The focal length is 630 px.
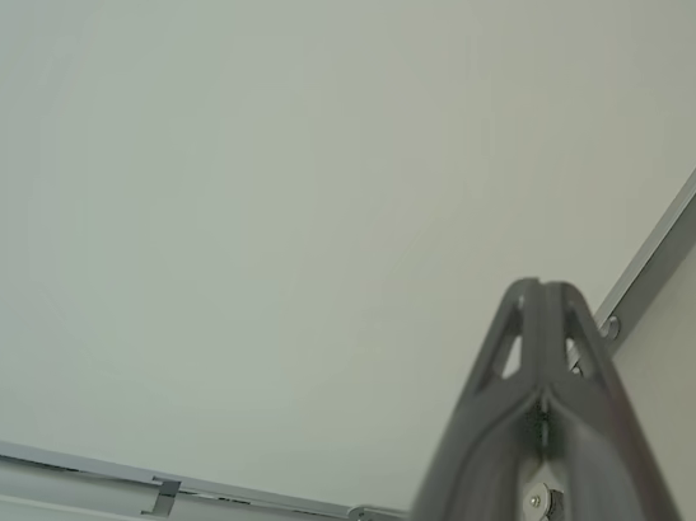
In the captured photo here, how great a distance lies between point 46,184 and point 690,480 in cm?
71.8

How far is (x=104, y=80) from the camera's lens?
630 mm

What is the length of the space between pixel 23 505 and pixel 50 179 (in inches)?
14.46

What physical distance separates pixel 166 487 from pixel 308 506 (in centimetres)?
18.8

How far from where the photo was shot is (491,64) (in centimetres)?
60.5

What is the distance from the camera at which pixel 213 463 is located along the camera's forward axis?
90.1 cm

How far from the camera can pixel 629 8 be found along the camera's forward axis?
564 mm

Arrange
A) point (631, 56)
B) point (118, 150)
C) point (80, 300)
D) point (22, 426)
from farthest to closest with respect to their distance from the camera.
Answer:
1. point (22, 426)
2. point (80, 300)
3. point (118, 150)
4. point (631, 56)

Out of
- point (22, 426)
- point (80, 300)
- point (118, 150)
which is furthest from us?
point (22, 426)

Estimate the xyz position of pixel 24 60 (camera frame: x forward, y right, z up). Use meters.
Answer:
(0.621, -0.271, 0.174)

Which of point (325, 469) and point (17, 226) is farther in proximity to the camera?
point (325, 469)

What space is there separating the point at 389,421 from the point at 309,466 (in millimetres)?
132

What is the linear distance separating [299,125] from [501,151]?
207 mm

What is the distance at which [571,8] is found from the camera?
570 mm

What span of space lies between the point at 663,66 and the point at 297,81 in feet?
1.217

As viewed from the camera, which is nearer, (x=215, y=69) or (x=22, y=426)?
(x=215, y=69)

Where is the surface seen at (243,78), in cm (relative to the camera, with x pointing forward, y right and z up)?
(62.4, -9.3, 17.0)

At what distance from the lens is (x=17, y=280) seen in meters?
0.742

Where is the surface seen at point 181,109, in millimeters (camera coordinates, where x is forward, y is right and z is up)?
(642, -150, 141)

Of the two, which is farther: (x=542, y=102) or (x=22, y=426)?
(x=22, y=426)

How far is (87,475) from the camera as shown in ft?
2.938

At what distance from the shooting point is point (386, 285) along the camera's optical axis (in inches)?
29.42

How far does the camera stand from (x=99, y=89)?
2.078 feet
